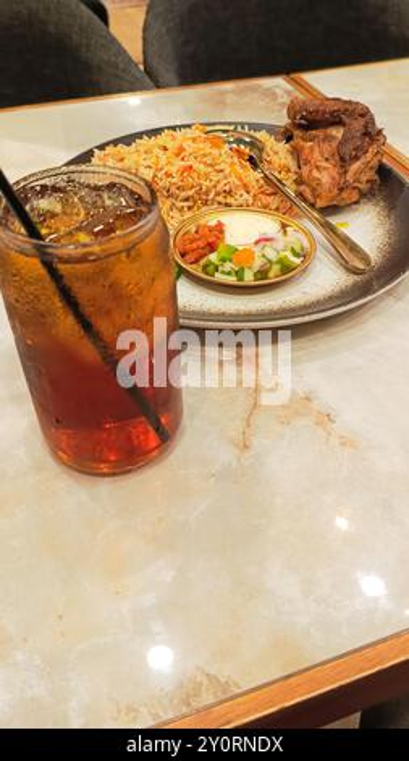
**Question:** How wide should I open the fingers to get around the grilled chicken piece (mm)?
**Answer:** 84 millimetres

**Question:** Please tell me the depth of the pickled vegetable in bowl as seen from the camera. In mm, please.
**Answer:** 821 millimetres

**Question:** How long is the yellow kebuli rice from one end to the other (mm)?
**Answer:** 162 millimetres

